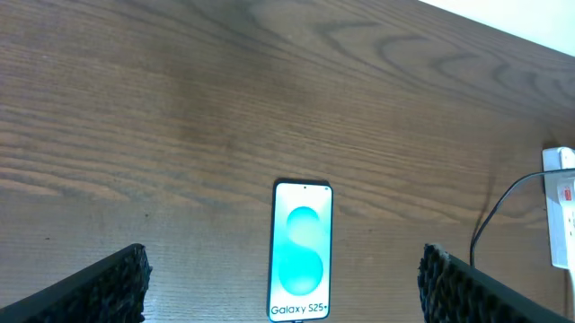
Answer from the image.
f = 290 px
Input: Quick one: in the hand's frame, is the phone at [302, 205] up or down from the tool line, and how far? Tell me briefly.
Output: It's 129 mm down.
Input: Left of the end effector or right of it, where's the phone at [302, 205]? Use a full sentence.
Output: From the hand's current position, the phone at [302, 205] is to the right.
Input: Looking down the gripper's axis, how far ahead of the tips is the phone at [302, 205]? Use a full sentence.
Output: The fingertips would draw level with the phone at [302, 205] after a forward move of 219 mm.
